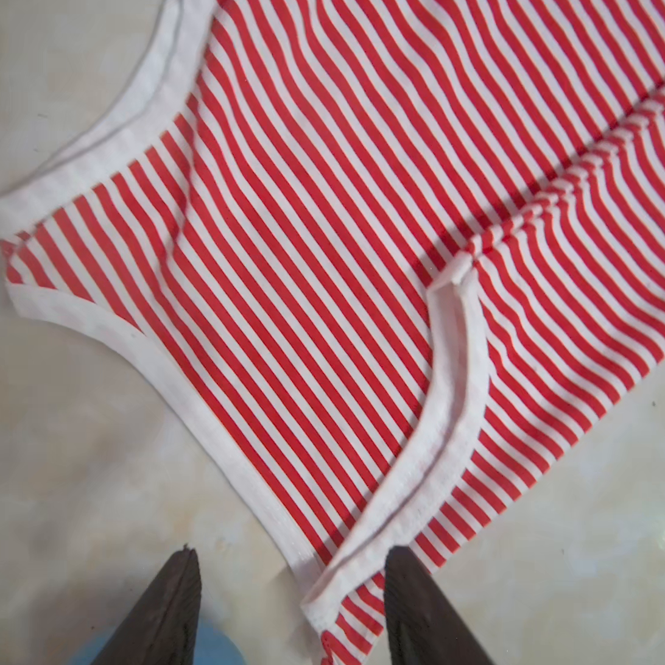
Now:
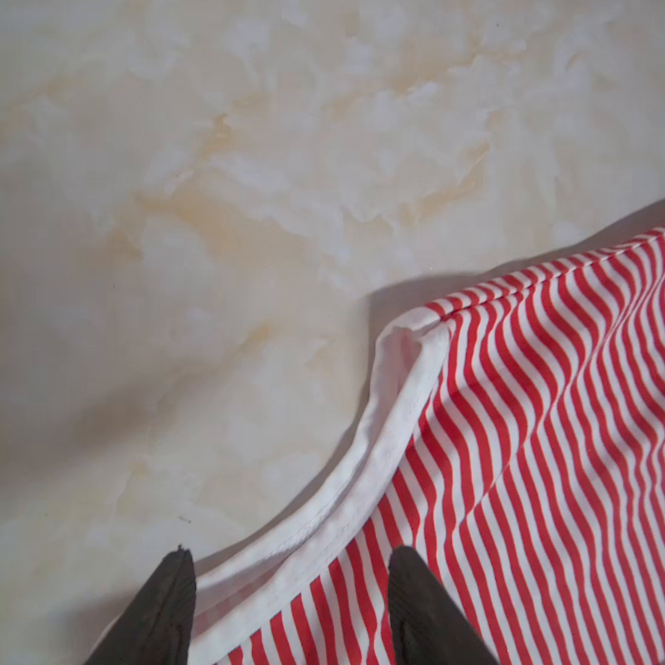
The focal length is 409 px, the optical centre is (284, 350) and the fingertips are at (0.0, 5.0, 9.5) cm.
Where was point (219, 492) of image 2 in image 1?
[64, 88]
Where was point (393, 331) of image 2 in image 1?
out of view
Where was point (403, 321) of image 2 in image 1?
out of view
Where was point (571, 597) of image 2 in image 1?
[439, 104]
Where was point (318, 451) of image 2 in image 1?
[140, 30]
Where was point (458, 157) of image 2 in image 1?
out of view
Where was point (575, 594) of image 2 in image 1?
[444, 100]
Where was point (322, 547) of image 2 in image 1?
[162, 108]
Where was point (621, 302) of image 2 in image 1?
out of view
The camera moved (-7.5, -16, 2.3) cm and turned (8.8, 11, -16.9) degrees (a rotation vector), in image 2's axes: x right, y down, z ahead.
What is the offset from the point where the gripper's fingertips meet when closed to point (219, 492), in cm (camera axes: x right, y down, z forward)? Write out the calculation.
Match in image 1: (64, 88)
Lens distortion: small
Corrected for the turn = (64, 88) rotated by (-8.8, -11, 16.9) degrees = (62, 84)
Disparity in y = 84 - 492 = -408 px
Pixels from centre = 84 - 350 = -266 px
Depth = (focal length * move down - pixels from centre * move ahead) / disparity = (409 * (-16) - (-266) * 2.3) / (-408) = (-6544 - (-611.8)) / (-408) = -5932.2 / (-408) = 14.5 cm
Right of the camera: about -2.3 cm
Down from the camera: about 4.7 cm
From the fingertips = (right, down, depth) - fingertips = (-2.3, 4.7, 14.5) - (0.0, 5.0, 9.5) = (-2.3, -0.3, 5.0) cm
Between the fingers? no
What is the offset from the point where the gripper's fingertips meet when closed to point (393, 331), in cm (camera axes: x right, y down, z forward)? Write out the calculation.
Match in image 1: out of view, so can't triangulate
Depth: about 16.1 cm
Right of the camera = (x - centre x) * depth / focal length = (393 - 284) * 16.1 / 409 = 4.3 cm
Down from the camera = (y - centre y) * depth / focal length = (331 - 350) * 16.1 / 409 = -0.7 cm
From the fingertips = (right, down, depth) - fingertips = (4.3, -0.7, 16.1) - (0.0, 5.0, 9.5) = (4.3, -5.7, 6.6) cm
Between the fingers? no
